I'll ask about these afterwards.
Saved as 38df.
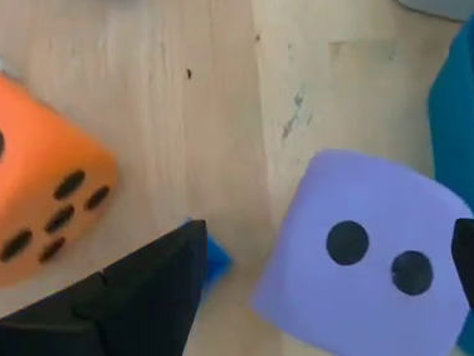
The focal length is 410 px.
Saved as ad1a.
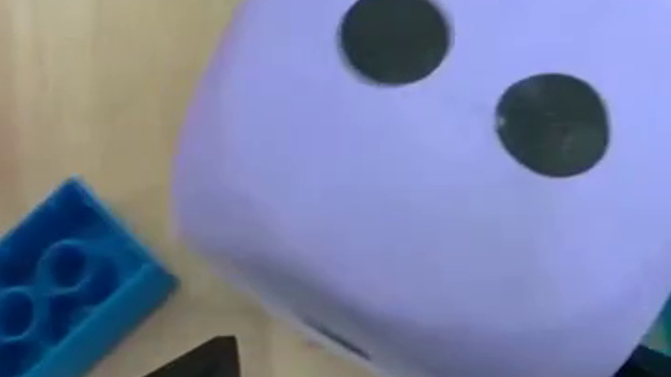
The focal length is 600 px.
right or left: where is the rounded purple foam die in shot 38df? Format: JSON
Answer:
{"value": "right"}
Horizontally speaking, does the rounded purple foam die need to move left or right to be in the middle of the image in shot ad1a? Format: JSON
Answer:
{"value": "left"}
